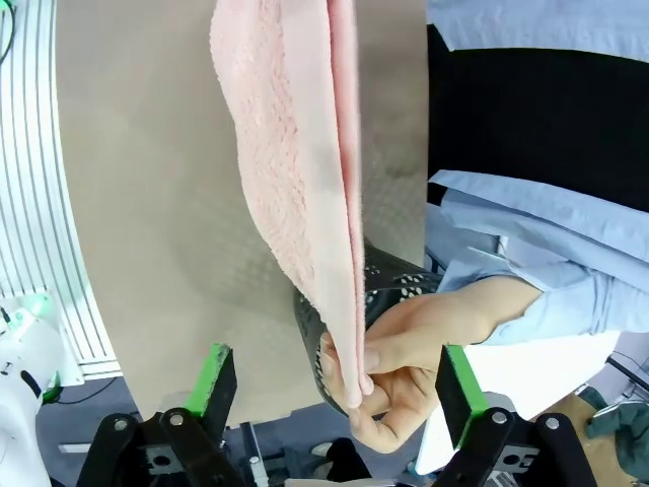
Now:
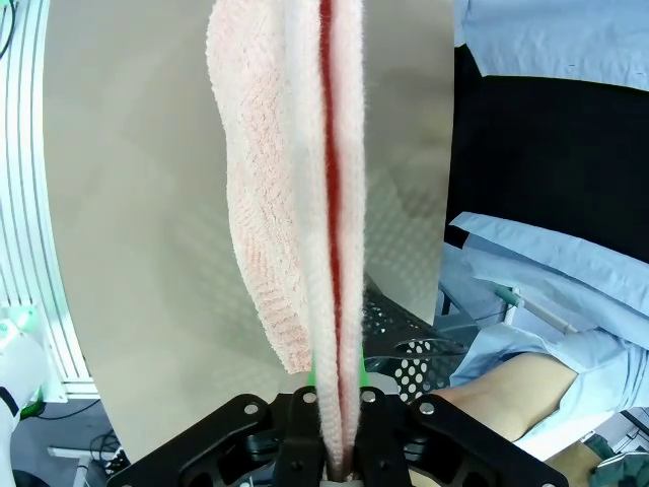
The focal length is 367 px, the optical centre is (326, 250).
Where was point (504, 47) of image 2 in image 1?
[468, 24]
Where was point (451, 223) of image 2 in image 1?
[430, 180]
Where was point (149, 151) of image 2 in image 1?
[161, 132]
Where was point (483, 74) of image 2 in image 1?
[450, 49]
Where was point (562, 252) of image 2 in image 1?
[528, 196]
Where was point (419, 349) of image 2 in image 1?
[410, 282]
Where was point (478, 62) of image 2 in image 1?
[445, 39]
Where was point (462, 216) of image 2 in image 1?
[440, 173]
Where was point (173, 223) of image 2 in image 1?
[186, 195]
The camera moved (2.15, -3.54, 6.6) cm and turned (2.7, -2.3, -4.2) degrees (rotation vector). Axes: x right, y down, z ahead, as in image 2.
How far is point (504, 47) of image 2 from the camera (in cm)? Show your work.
In image 1: (468, 24)
Lens distortion: too large to triangulate
Depth by eye ≈ 39.0 cm
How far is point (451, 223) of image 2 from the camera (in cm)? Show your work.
In image 1: (430, 180)
Lens distortion: small
With the camera's turn undone = (430, 180) rotated by (-2.7, 2.3, 4.2) degrees = (450, 205)
Disparity in y = 205 − 223 = -18 px
Pixels from centre = 205 − 250 = -45 px
Depth = (focal length × move down − pixels from centre × move ahead) / disparity = (367 × (-3.54) − (-45) × 6.6) / (-18) = (-1299.18 − (-297)) / (-18) = -1002.18 / (-18) = 55.7 cm
